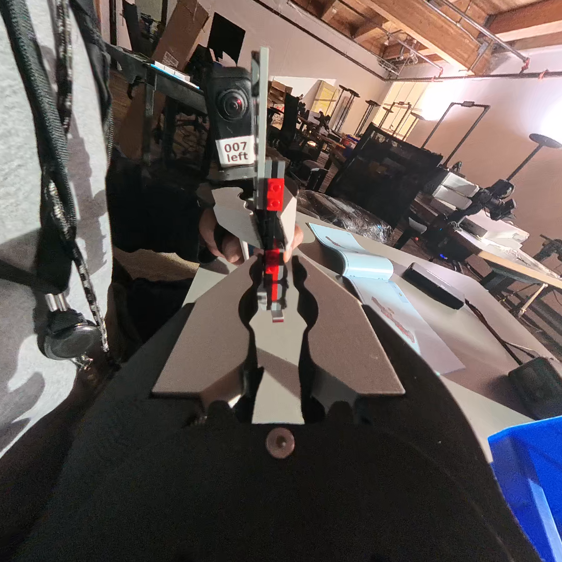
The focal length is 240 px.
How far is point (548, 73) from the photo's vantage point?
3482 millimetres

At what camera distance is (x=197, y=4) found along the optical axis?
1747 mm

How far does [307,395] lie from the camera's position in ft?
0.730

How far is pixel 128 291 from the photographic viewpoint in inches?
13.89

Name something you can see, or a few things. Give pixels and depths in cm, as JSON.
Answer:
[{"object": "open instruction booklet", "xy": [374, 273], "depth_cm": 45.7}]

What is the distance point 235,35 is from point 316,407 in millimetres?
4391

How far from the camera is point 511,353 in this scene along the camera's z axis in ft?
1.471

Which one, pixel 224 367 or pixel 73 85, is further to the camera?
pixel 73 85

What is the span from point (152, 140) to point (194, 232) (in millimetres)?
2899

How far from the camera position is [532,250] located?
10.481 feet

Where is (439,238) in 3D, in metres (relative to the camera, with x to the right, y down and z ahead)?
(0.838, -0.223, 1.249)

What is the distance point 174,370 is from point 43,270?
0.396 feet

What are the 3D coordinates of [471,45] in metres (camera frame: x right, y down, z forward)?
(3.584, -4.424, 4.424)

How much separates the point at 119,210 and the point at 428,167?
1.459 meters

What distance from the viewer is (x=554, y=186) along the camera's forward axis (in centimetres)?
316.2

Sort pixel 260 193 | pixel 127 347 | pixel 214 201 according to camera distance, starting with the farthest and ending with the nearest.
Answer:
pixel 127 347 → pixel 214 201 → pixel 260 193

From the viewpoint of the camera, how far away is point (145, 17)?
4.896 metres

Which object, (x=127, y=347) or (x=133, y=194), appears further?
(x=133, y=194)
